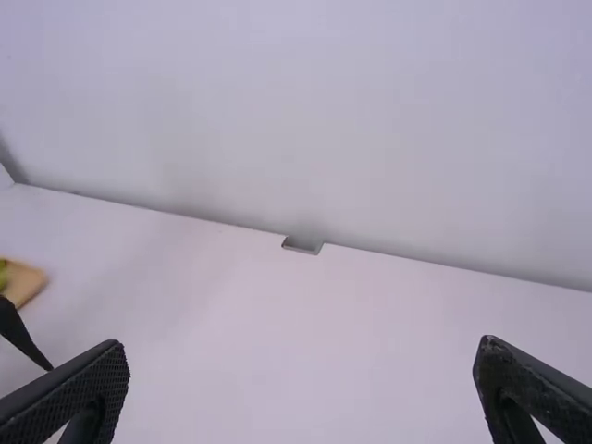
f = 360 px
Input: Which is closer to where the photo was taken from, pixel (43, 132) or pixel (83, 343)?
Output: pixel (83, 343)
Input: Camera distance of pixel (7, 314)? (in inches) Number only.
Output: 12.6
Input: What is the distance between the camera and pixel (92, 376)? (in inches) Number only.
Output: 3.1
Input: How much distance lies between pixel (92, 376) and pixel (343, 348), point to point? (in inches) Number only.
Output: 15.3
